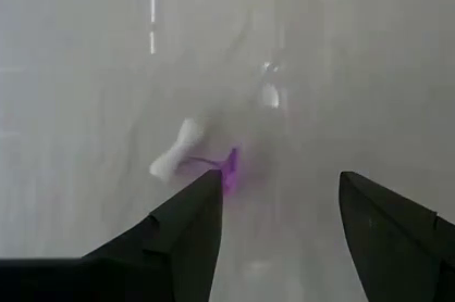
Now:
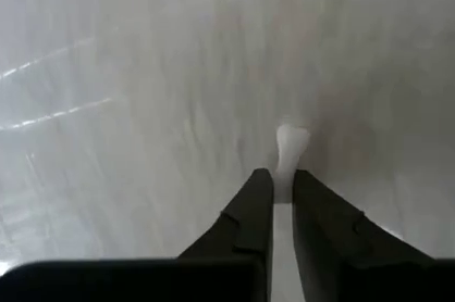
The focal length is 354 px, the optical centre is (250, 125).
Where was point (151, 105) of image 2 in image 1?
[70, 69]
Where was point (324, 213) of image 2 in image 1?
on the gripper
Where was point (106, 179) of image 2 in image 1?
[3, 122]
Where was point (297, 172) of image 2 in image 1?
on the gripper
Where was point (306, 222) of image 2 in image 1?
on the gripper
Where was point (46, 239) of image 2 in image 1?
out of view
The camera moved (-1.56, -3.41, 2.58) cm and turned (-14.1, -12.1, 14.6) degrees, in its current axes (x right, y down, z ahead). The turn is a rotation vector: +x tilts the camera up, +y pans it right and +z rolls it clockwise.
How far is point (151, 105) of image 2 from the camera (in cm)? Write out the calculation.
In image 1: (70, 69)
Lens distortion: small
Without the rotation = (70, 69) rotated by (14.1, 12.1, -14.6) degrees = (130, 22)
Shift in y = 22 - 105 = -83 px
Pixels from centre = 22 - 125 = -103 px
Depth = (focal length × move down - pixels from centre × move ahead) / shift = (354 × (-3.41) - (-103) × 2.58) / (-83) = (-1207.14 - (-265.74)) / (-83) = -941.4 / (-83) = 11.3 cm
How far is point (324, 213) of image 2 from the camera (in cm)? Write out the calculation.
In image 1: it moves with the camera, so can't triangulate
Depth ≈ 7.6 cm
